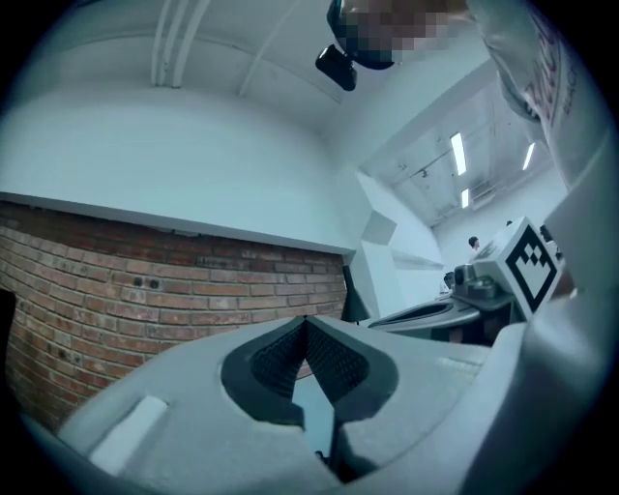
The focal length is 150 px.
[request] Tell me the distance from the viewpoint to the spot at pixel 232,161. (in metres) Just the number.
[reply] 0.696
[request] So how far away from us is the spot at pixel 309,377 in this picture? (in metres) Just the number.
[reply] 0.551
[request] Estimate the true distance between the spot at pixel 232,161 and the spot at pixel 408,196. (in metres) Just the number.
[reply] 3.772
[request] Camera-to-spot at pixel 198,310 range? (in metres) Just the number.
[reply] 0.468
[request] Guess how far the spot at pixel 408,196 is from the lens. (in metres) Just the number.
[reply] 3.032
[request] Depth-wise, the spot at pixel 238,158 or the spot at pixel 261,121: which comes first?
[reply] spot at pixel 238,158
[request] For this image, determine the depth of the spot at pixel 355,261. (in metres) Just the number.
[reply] 0.973
